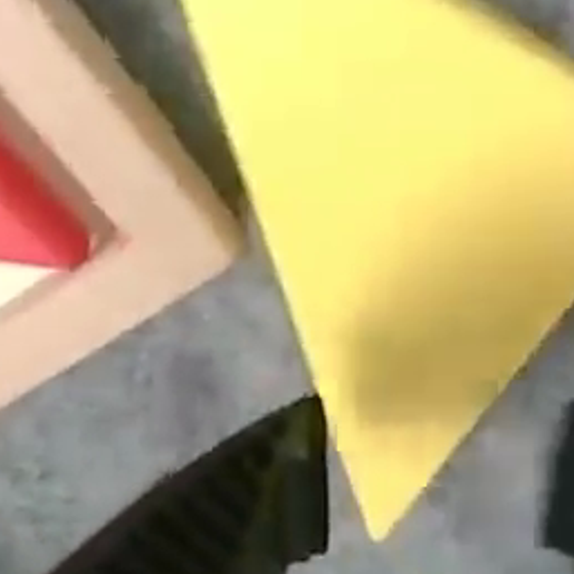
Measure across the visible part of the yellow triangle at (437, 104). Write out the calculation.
True size: about 3.9 cm
Edges: (241, 175), (567, 59)
Apparent size = sqrt((567 - 241)^2 + (175 - 59)^2) = 346 px
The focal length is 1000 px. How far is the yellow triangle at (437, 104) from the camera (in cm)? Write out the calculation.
Depth = focal length * true size / apparent size = 1000 * 3.9 / 346 = 11.3 cm
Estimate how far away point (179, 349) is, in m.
0.14
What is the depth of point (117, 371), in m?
0.14
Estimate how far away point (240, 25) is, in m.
0.11
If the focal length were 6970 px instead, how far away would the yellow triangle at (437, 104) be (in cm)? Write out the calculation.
Depth = focal length * true size / apparent size = 6970 * 3.9 / 346 = 78.6 cm
